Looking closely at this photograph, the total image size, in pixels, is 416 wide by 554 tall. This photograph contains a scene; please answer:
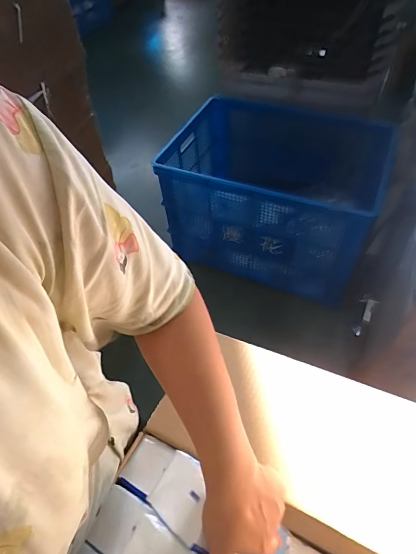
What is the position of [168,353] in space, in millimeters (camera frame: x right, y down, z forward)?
(-35, 68, 314)

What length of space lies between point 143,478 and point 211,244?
113.3 centimetres

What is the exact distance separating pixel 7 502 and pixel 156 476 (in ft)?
0.987

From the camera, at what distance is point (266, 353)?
52.1 centimetres

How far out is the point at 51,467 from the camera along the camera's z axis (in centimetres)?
18.9

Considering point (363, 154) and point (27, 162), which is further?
point (363, 154)

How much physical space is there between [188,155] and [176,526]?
139.9cm

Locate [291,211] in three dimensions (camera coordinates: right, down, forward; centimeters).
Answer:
(35.3, -27.4, 150.1)

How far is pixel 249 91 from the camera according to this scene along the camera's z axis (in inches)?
59.37

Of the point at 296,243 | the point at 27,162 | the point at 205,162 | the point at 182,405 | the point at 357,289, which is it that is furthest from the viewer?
the point at 205,162

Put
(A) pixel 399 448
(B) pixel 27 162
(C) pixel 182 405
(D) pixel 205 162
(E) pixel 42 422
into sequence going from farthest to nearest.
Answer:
(D) pixel 205 162
(A) pixel 399 448
(C) pixel 182 405
(E) pixel 42 422
(B) pixel 27 162

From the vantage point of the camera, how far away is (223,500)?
31.0 centimetres

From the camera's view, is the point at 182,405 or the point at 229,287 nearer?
the point at 182,405

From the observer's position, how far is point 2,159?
0.487 ft

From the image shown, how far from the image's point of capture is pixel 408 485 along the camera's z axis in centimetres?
39.2

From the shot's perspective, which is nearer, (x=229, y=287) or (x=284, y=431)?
(x=284, y=431)

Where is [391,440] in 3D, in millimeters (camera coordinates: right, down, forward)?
(218, 195, 423)

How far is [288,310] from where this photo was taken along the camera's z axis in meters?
1.493

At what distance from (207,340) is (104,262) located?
134mm

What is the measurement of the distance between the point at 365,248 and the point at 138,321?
4.445 ft

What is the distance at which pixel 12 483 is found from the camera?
0.548 feet

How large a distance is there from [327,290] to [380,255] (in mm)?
235

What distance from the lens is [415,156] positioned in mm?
1206
